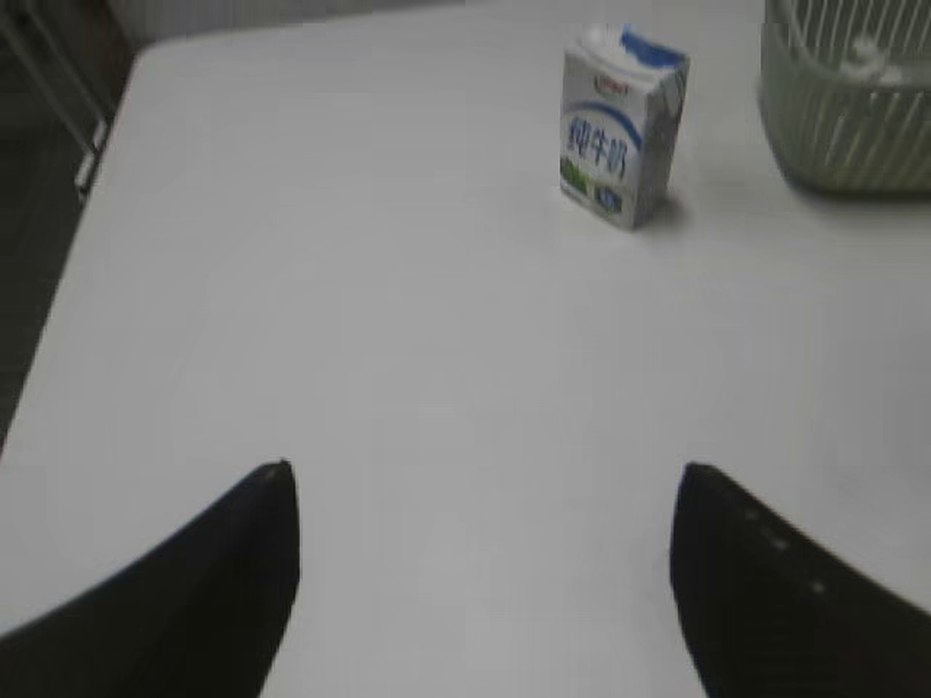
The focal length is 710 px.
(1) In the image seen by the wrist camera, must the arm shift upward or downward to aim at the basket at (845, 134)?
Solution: Up
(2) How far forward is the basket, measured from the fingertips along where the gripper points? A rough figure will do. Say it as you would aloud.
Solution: Thirty-four centimetres
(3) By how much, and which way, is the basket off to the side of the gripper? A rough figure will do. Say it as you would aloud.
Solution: Twenty-two centimetres to the right
